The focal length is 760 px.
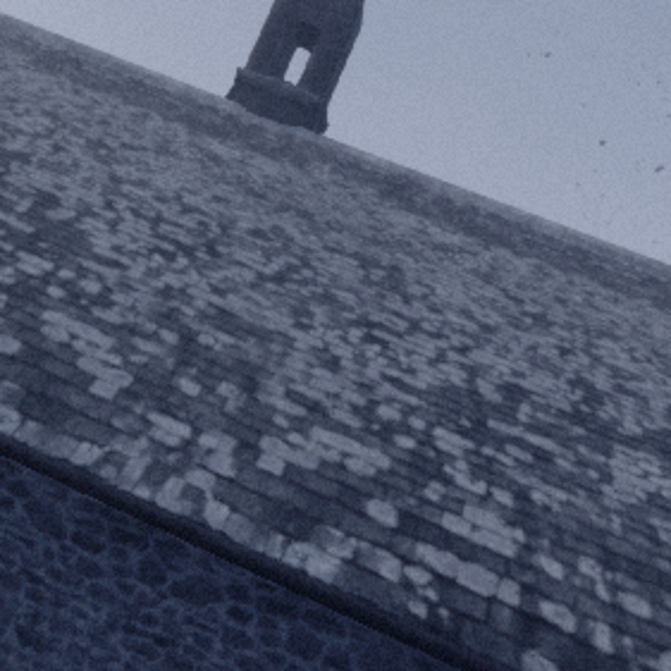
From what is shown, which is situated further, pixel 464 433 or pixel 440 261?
pixel 440 261

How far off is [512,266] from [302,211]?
368 cm

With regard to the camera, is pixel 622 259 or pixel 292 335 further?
pixel 622 259

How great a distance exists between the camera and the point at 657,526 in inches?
364

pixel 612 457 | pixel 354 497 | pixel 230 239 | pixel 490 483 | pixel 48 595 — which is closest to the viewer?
pixel 48 595

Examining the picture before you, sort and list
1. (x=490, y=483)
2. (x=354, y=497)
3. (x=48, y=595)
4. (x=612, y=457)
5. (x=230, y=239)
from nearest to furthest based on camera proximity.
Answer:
1. (x=48, y=595)
2. (x=354, y=497)
3. (x=490, y=483)
4. (x=612, y=457)
5. (x=230, y=239)

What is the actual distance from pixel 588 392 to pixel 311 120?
7268mm

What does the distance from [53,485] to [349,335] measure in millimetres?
4369

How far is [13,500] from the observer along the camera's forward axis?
7491 millimetres

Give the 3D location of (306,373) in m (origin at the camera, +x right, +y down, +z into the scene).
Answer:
(-0.39, 0.43, 9.47)

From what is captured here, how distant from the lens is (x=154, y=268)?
10135mm

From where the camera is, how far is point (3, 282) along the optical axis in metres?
8.94

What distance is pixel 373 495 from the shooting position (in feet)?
27.2

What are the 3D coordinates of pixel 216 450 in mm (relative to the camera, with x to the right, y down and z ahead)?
(-1284, 1176, 8091)

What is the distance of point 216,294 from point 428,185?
582 cm

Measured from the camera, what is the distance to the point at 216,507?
24.8 feet

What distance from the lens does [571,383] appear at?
36.0 ft

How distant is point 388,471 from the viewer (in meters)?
8.61

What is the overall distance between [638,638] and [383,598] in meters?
2.60

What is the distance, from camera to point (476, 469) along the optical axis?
29.8ft

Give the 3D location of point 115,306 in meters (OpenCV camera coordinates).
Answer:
(-2.75, -0.38, 9.29)

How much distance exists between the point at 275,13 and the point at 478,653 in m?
12.2

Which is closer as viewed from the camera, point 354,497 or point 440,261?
point 354,497
